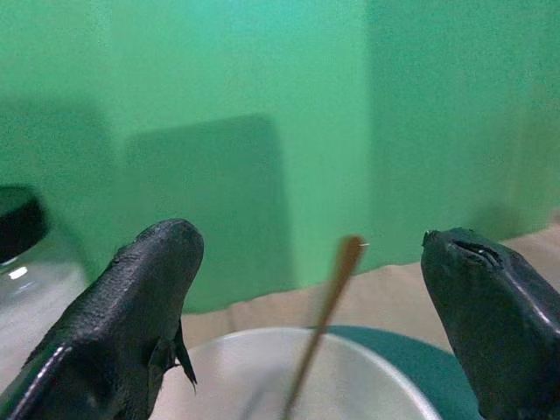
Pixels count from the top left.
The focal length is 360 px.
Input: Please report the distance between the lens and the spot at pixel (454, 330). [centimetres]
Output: ~8.2 centimetres.
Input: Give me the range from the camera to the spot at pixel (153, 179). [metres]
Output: ~0.269 metres.
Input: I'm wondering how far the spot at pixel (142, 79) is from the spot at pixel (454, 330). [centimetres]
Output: ~24.0 centimetres.
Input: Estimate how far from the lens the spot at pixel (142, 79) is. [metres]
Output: ~0.242 metres.
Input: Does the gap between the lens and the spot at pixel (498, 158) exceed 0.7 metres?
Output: No.
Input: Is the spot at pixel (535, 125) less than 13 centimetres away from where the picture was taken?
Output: No.
